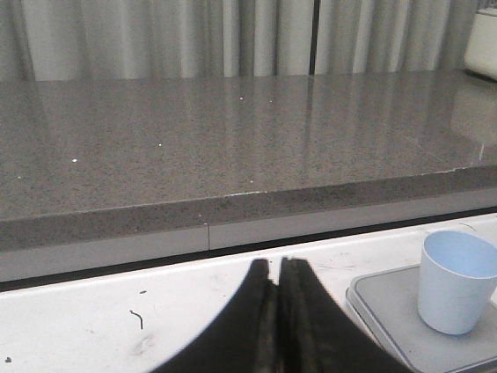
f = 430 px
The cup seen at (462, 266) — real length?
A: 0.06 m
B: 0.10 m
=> B: 0.10 m
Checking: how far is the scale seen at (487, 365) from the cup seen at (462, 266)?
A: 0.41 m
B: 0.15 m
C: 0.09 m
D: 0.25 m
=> C: 0.09 m
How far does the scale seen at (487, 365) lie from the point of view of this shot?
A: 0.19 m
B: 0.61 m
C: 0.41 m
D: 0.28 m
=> C: 0.41 m
